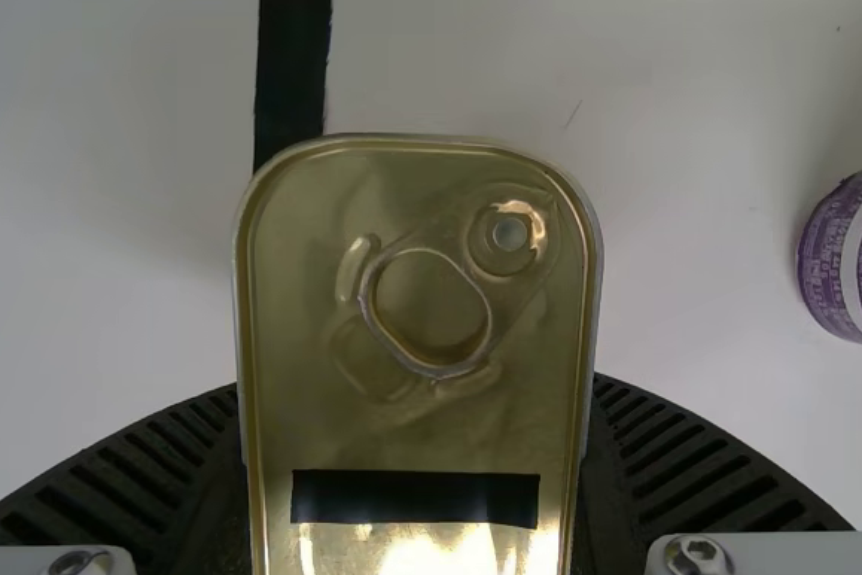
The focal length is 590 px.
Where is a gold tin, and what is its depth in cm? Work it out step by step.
Pixel: (433, 425)
Endpoints: (241, 420), (587, 420)
Size in the image = 587 - 241 = 346 px
Real size ≈ 5.3 cm
Distance from the camera = focal length · real size / size in the image = 590 · 5.3 / 346 = 9.0 cm
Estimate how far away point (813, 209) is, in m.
0.187
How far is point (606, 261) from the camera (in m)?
0.183
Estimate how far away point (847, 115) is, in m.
0.183
